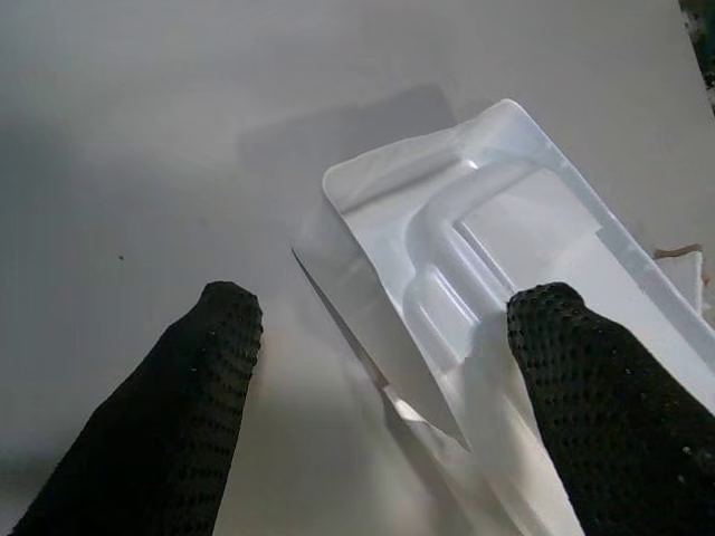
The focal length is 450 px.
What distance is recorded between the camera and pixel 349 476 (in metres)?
0.109

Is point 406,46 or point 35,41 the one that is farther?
point 406,46

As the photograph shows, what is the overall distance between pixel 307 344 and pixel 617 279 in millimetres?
97

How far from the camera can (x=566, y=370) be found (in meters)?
0.078

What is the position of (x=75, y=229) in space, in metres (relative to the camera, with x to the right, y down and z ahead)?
(-0.060, -0.007, 0.097)

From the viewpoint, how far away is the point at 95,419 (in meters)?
0.062

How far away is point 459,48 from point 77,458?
0.626 ft

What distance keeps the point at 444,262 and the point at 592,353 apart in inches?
1.87

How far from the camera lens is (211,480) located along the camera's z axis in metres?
0.070

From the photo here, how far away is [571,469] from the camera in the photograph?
0.239 ft

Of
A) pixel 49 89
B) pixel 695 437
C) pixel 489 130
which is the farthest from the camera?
pixel 489 130

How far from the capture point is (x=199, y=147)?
11.5 cm

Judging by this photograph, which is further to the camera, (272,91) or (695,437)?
(272,91)

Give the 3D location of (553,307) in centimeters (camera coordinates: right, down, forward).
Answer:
(3.7, 0.9, 8.5)

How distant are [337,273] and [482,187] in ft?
0.165

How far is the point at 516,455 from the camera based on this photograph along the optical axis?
10.2 centimetres

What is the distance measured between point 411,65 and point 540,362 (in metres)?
0.124

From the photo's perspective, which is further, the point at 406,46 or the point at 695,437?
the point at 406,46

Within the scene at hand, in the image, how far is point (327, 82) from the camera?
5.63 inches

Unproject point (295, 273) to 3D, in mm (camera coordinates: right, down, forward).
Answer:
(-16, 3, 119)

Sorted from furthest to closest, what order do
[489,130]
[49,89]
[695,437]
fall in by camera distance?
[489,130] → [49,89] → [695,437]

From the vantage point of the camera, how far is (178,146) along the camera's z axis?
112 mm

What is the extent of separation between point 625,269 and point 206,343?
0.426ft
